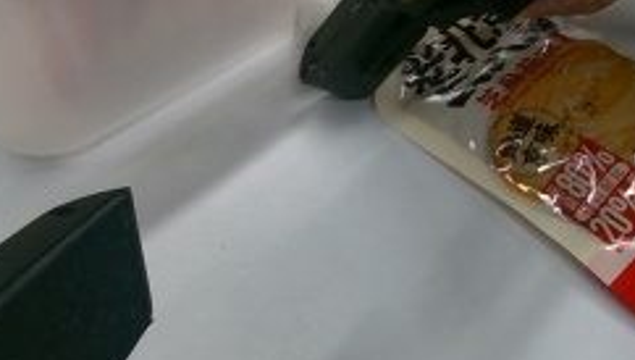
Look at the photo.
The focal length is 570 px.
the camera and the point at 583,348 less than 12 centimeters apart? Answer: no
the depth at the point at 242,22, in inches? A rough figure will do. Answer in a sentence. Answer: Looking through the camera, the point at 242,22 is about 8 inches away.
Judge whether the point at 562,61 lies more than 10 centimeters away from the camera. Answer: yes
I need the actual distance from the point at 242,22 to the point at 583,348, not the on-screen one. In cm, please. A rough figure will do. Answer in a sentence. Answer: The straight-line distance between the point at 242,22 and the point at 583,348 is 15 centimeters.
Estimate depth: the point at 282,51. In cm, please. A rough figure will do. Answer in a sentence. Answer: The point at 282,51 lies at roughly 23 centimeters from the camera.
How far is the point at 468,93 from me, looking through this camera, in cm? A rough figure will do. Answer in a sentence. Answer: The point at 468,93 lies at roughly 20 centimeters from the camera.
